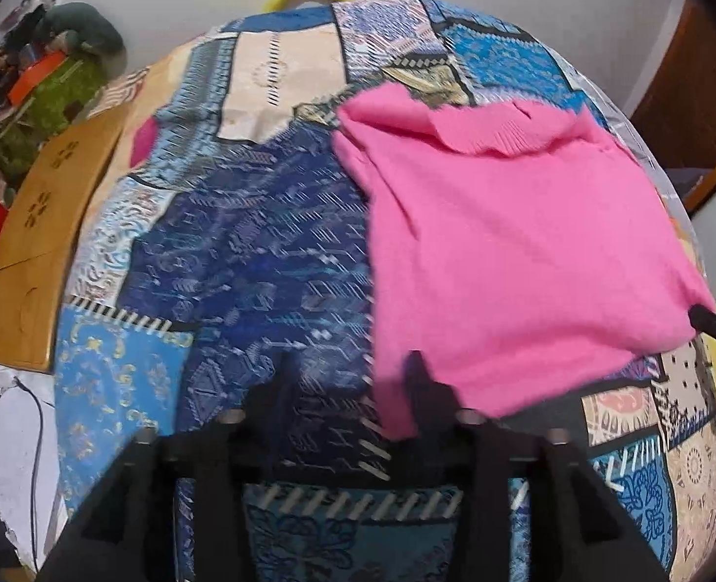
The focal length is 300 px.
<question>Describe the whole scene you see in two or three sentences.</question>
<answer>A bright pink garment with a ribbed edge lies spread out on fabric with a patchwork pattern in blue, cream and black. A tan panel with dark cut-out shapes stands at the left, and part of something dark brown shows at the upper right. Blurry black gripper parts reach in from the bottom.</answer>
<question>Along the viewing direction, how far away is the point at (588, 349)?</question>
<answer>about 11.9 cm</answer>
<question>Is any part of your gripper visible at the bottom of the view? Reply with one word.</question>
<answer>Yes</answer>
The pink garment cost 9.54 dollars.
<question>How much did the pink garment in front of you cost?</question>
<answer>The pink garment cost 9.54 dollars.</answer>
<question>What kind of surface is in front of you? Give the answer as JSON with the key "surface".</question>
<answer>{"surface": "patterned patchwork fabric"}</answer>
